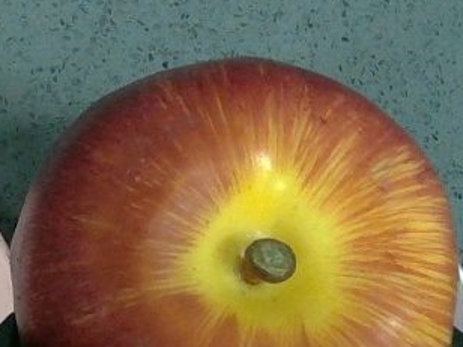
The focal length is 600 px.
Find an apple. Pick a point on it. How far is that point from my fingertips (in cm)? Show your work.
Where the fingertips would meet: pixel (222, 335), depth ≈ 10.2 cm
Apple: pixel (233, 241), depth ≈ 8.4 cm
Forward = object depth − fingertip depth = 8.4 − 10.2 = -1.8 cm
Right of the fingertips ≈ 0.0 cm
Down from the fingertips ≈ -1.6 cm
Distance = √(forward² + right² + down²) = √((-1.8)² + 0.0² + (-1.6)²) = 2.4 cm
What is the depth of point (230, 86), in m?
0.089
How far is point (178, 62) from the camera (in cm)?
21.3
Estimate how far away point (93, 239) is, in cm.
8.2
